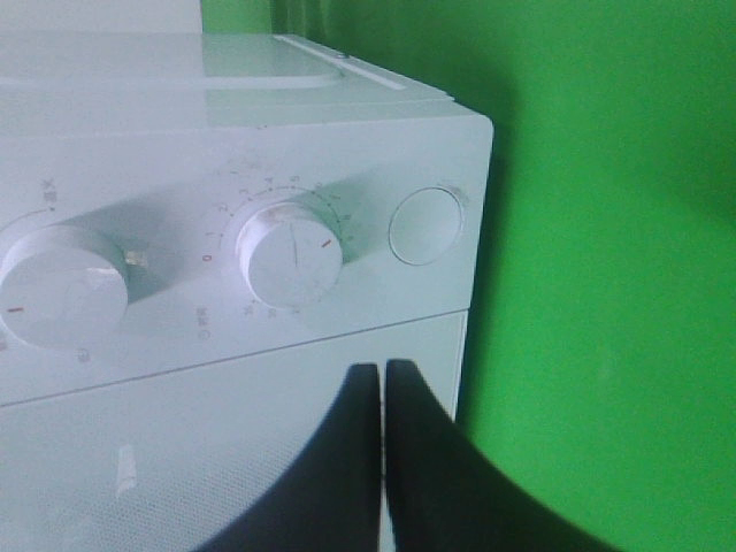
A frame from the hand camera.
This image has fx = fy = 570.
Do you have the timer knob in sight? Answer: Yes.
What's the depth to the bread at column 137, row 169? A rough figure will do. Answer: I don't see any bread in this image.
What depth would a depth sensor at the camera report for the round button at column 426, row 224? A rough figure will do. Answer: 24 cm.
